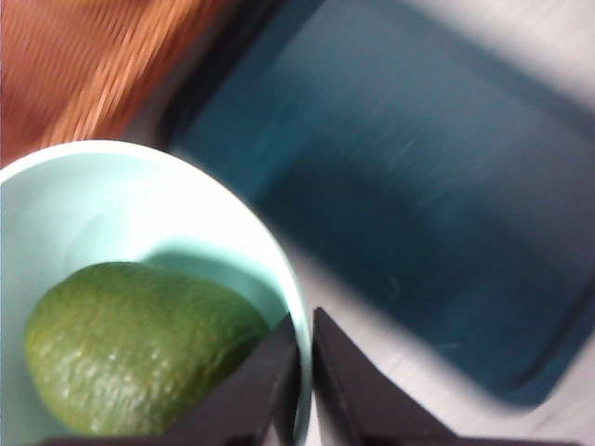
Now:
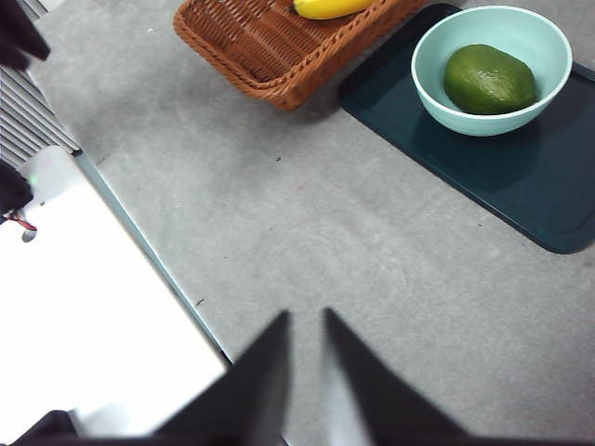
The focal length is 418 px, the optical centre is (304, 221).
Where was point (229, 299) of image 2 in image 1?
out of view
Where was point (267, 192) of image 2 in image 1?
hidden
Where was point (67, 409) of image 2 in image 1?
out of view
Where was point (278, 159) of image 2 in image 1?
hidden
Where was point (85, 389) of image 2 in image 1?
out of view
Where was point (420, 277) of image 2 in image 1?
out of view
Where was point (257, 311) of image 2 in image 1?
out of view
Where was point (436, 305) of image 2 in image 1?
out of view
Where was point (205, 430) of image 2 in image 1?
on the gripper
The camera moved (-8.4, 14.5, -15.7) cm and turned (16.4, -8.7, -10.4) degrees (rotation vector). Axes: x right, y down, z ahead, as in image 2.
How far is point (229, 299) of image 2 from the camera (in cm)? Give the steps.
Match in image 1: out of view, so can't triangulate
Depth ≈ 36.9 cm
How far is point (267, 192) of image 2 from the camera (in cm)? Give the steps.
Match in image 1: hidden, so can't triangulate
Depth ≈ 40.8 cm
